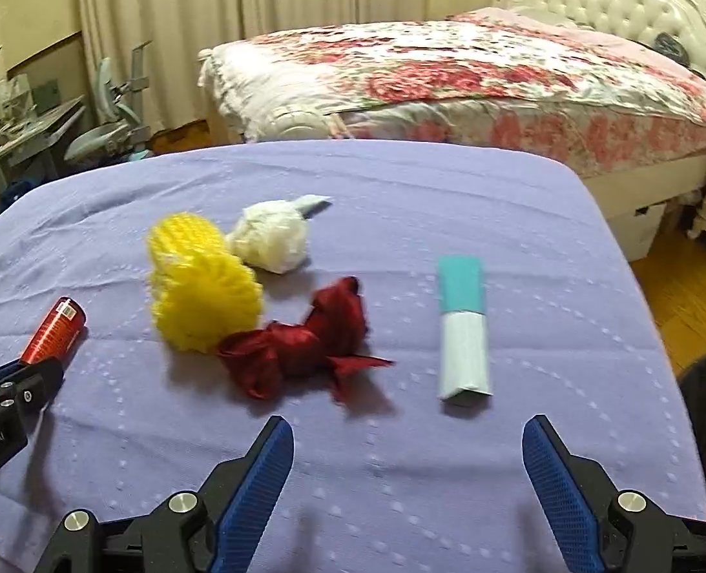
Out of the ribbon seen at (305, 345) and the surface at (73, 261), which is closer in? -> The ribbon seen at (305, 345)
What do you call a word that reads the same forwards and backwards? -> A palindrome
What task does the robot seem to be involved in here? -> Picking up or sorting small objects
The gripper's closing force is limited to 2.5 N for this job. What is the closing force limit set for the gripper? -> The closing force is limited to 2.5 N.
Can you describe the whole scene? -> Several small items sit on a surface covered with a pale purple cloth, including a bumpy yellow object, a crumpled white wad, a dark red fabric piece and a teal and white box. Black and blue gripper fingers reach in from the bottom, and a red cylinder lies near another dark gripper part at the left. Behind the surface is a bed with a red and white floral cover.
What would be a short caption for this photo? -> Gripper facing small items in a bedroom
